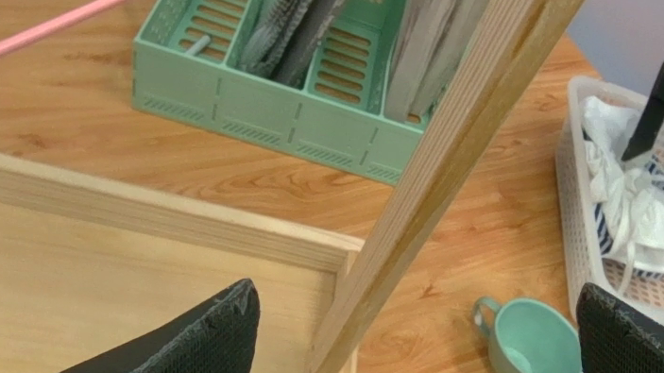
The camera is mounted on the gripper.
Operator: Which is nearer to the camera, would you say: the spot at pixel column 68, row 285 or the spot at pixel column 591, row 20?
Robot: The spot at pixel column 68, row 285.
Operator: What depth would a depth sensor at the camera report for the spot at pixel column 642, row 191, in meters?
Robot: 0.649 m.
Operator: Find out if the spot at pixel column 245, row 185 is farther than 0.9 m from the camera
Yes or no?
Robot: No.
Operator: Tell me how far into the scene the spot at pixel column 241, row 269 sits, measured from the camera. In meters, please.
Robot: 0.577 m.
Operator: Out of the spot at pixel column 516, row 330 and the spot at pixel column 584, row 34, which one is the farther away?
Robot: The spot at pixel column 584, row 34.
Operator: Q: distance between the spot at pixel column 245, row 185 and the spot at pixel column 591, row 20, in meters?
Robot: 0.712 m.
